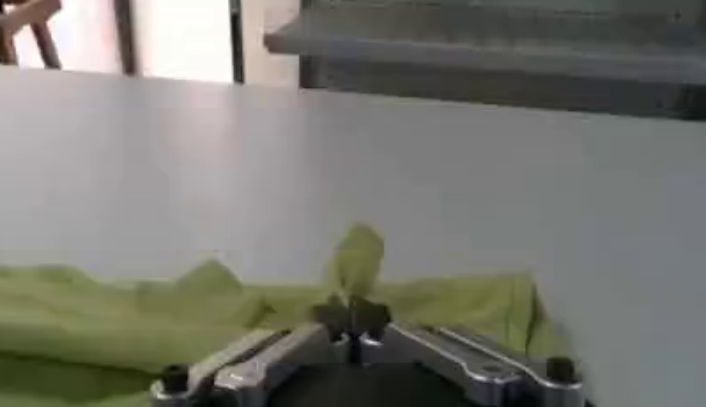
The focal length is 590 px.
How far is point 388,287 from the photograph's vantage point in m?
0.292

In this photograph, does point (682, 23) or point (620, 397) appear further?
point (682, 23)

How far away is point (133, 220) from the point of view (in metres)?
0.356

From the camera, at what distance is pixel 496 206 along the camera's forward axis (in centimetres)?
38.5

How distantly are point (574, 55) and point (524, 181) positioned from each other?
2.420 feet

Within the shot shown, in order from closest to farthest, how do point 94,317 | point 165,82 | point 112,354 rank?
point 112,354, point 94,317, point 165,82

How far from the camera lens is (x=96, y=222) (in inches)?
13.87

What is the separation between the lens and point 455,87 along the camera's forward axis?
1.481m

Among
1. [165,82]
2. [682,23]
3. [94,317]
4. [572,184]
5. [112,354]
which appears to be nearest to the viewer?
[112,354]

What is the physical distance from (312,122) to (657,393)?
0.352 m

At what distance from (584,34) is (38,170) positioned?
108.1cm

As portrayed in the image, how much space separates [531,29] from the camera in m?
1.220

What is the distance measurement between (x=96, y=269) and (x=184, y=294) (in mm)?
63

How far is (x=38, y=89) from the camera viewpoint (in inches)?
23.51

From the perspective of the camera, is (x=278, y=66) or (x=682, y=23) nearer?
(x=682, y=23)

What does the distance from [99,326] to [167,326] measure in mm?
30

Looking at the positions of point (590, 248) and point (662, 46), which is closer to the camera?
point (590, 248)

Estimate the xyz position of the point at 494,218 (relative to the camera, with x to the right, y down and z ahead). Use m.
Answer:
(0.088, 0.009, 0.370)

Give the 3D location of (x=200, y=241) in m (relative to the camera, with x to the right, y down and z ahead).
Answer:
(-0.088, 0.022, 0.337)

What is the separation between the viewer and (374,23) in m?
1.234

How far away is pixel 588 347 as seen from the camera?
0.265 m

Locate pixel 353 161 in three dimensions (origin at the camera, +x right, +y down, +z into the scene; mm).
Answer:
(-1, -31, 443)

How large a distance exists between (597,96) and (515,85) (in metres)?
0.190
